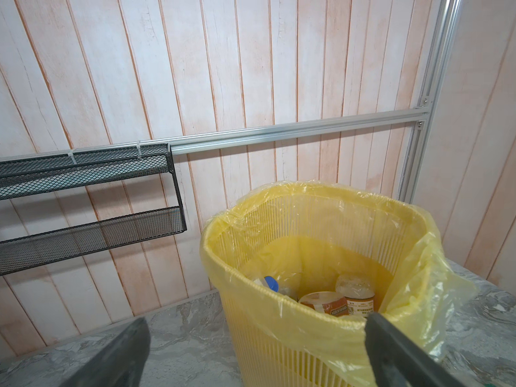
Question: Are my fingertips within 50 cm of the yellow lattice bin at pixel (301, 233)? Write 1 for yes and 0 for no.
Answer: 1

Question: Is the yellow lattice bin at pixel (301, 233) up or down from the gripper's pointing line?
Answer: down

